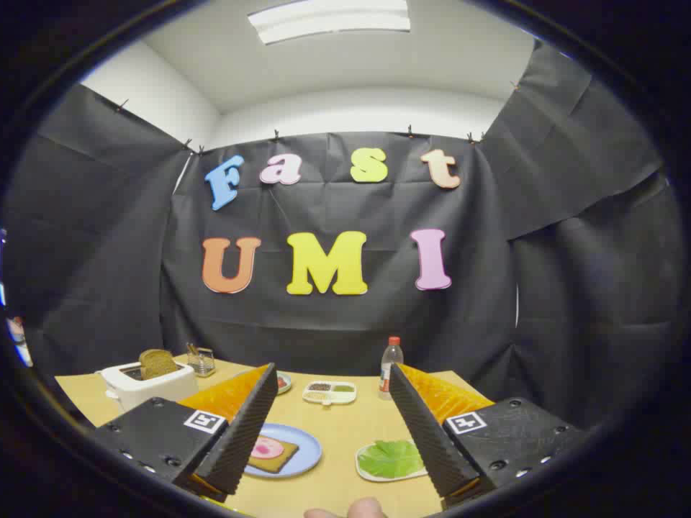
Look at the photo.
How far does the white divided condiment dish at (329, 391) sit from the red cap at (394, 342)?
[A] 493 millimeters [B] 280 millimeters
B
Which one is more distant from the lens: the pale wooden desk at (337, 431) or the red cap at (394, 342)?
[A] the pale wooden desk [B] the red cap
B
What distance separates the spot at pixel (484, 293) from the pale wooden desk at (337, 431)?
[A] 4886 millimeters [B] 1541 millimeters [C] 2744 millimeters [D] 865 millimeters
D
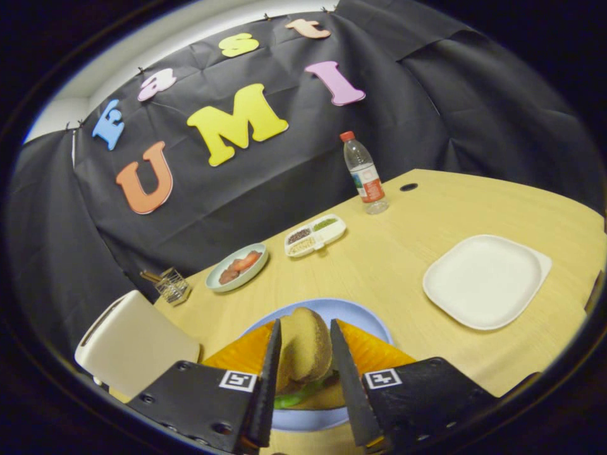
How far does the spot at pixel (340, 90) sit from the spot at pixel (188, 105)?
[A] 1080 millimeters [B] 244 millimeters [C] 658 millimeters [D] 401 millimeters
C
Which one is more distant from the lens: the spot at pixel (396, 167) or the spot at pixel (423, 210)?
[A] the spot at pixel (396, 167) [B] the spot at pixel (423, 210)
A
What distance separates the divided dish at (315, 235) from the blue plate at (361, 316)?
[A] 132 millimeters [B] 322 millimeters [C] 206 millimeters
B
